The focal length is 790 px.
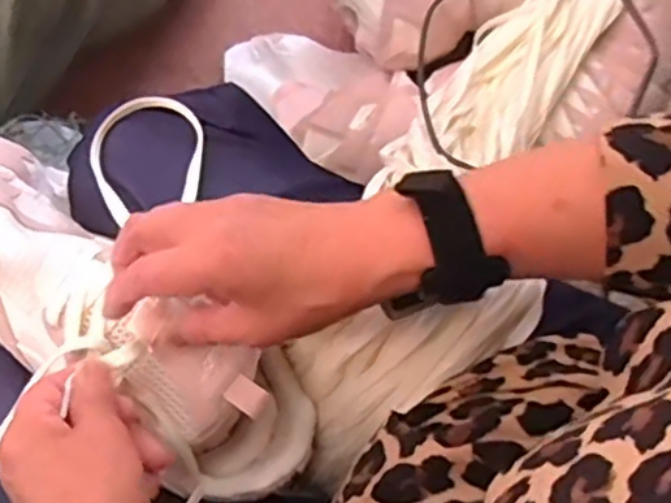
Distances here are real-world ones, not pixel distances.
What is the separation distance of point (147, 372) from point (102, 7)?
447 millimetres

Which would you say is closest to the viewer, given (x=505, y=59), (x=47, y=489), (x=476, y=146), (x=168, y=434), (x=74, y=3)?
(x=47, y=489)

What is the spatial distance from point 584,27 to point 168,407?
2.064 feet

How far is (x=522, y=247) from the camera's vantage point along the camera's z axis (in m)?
0.334

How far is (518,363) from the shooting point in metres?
0.415

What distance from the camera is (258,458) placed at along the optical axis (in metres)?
0.460

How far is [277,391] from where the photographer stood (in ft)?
1.549

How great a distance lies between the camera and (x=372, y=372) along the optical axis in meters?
0.432

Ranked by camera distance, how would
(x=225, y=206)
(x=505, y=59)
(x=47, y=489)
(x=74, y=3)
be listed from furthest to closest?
(x=505, y=59) → (x=74, y=3) → (x=225, y=206) → (x=47, y=489)

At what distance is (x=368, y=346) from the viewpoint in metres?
0.428

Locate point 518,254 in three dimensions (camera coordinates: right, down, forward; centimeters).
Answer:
(7.4, 0.1, 33.7)

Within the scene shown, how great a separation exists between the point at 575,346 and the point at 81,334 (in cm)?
25.4

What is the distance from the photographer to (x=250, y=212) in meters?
0.358

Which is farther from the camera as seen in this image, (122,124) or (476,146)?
(476,146)

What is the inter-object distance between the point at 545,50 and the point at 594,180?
0.543m

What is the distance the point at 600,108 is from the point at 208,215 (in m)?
0.621

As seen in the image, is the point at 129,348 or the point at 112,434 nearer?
the point at 112,434

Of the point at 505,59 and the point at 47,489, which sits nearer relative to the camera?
the point at 47,489

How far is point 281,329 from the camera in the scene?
0.350 m

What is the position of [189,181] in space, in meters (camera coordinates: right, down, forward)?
(-0.084, -0.040, 0.445)

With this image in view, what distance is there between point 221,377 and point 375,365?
0.277 feet

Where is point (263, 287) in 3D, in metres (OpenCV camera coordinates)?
(-0.031, 0.016, 0.337)

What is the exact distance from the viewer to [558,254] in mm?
334
